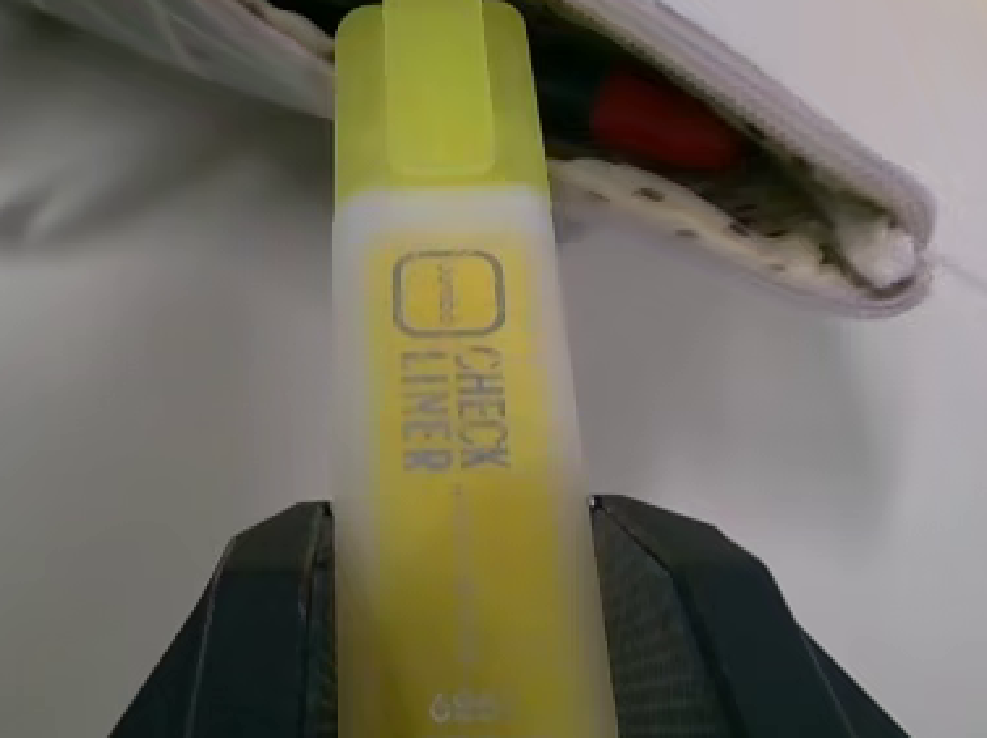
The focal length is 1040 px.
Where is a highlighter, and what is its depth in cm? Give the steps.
Location: (467, 584)
Edges: (340, 472), (580, 465)
Apparent span = sqrt((580 - 340)**2 + (472 - 465)**2) = 240 px
Physical span ~ 2.2 cm
Distance = focal length * physical span / apparent span = 1040 * 2.2 / 240 = 9.5 cm
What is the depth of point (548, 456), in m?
0.096
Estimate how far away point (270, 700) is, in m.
0.066
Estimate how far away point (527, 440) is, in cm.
9.6
